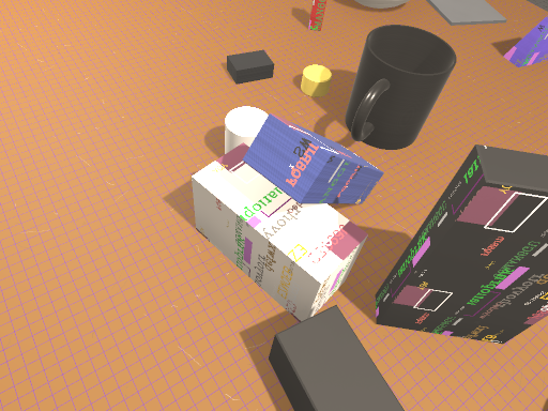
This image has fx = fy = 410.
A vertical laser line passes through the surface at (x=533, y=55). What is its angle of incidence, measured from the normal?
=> 90°
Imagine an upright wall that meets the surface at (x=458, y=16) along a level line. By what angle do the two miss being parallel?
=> 89°
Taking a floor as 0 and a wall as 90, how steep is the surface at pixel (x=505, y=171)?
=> 0°
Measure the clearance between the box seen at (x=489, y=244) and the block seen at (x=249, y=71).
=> 26.5 centimetres
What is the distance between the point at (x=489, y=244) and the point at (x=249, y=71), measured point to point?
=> 31.2 centimetres
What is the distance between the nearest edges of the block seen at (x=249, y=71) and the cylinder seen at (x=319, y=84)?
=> 3.3 centimetres
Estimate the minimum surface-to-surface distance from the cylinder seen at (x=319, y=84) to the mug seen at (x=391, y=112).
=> 3.0 centimetres
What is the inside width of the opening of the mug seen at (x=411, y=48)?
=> 7.5 centimetres
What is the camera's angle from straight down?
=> 38°
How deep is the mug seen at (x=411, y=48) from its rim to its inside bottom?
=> 8.3 centimetres
